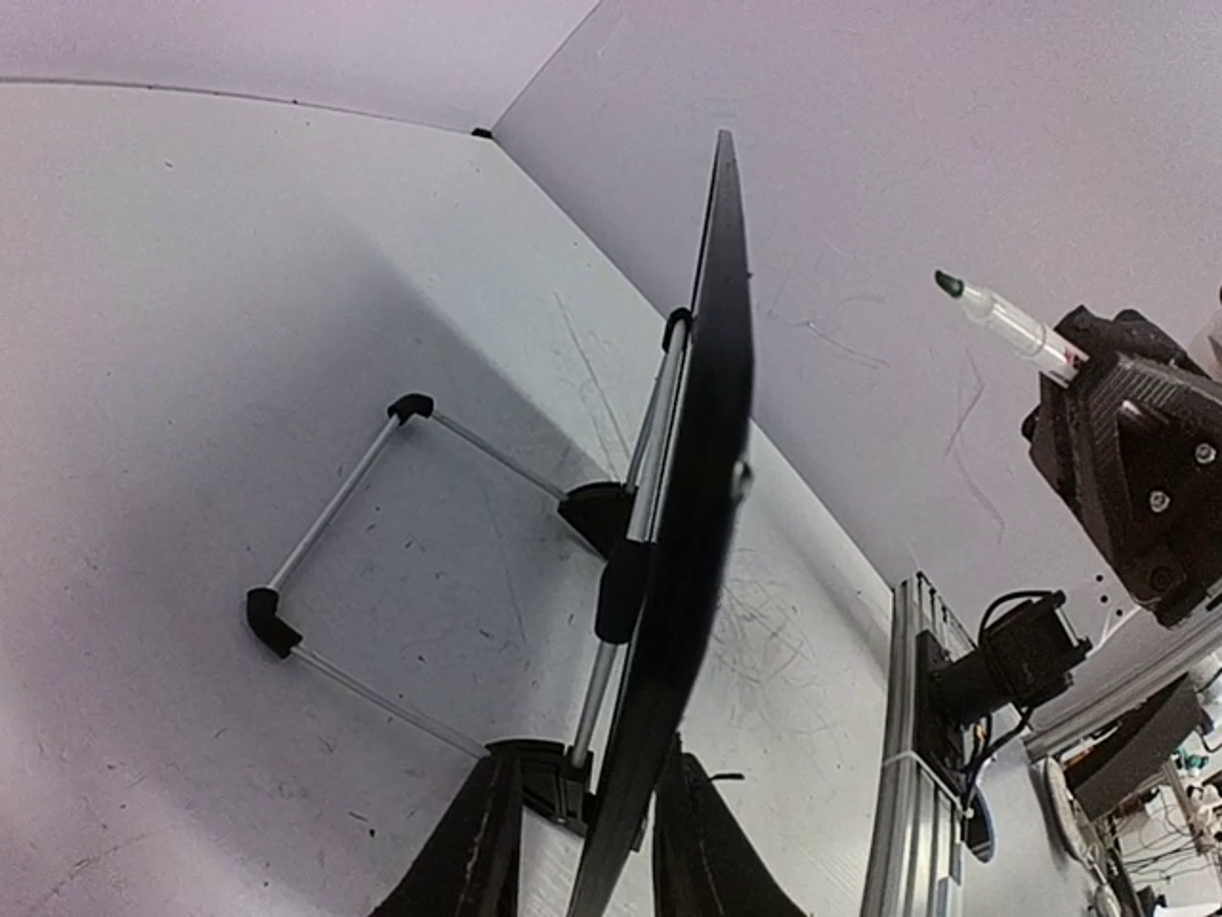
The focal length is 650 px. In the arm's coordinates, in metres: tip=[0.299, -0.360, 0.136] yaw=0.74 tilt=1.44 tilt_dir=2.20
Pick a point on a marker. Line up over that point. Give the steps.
Marker: pixel (1024, 333)
Where the gripper would land: (318, 892)
Offset right in the image: about 0.043 m
Offset up in the image: about 0.066 m
Image right, in the arm's axes = (cos(yaw), sin(yaw)) = (cos(0.74), sin(0.74)) = (0.738, 0.674)
Image up, in the arm's axes = (-sin(yaw), cos(yaw)) = (-0.674, 0.738)
Move = offset right * image right + offset up * image up = 0.043 * (0.738, 0.674) + 0.066 * (-0.674, 0.738) = (-0.013, 0.078) m
Target = tip + move = (0.299, -0.360) + (-0.013, 0.078) = (0.286, -0.282) m
Length of the move = sqrt((-0.013)^2 + 0.078^2) = 0.079 m
Lined up before the move (within 0.02 m)? 0.079 >= 0.02, so no
